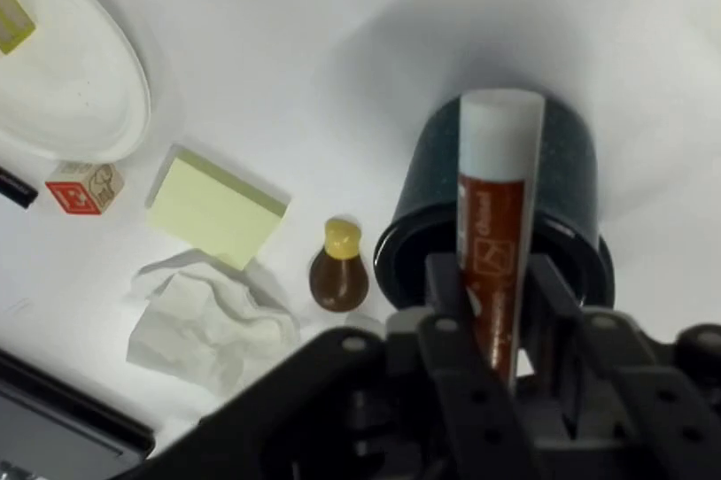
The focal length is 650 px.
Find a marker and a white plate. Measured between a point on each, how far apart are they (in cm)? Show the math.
Marker: pixel (498, 215), depth ≈ 14.6 cm
White plate: pixel (80, 86), depth ≈ 39.1 cm
Offset in the image plane ≈ 21.9 cm
Depth offset = 39.1 - 14.6 = 24.5 cm
Total distance = sqrt(offset in the image plane^2 + depth offset^2) = sqrt(21.9^2 + 24.5^2) = 32.9 cm
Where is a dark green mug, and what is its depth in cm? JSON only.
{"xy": [566, 153], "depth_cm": 29.2}
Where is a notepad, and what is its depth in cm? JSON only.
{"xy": [213, 209], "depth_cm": 42.8}
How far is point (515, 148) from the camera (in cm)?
14.1
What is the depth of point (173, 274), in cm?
50.5
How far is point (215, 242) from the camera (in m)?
0.452
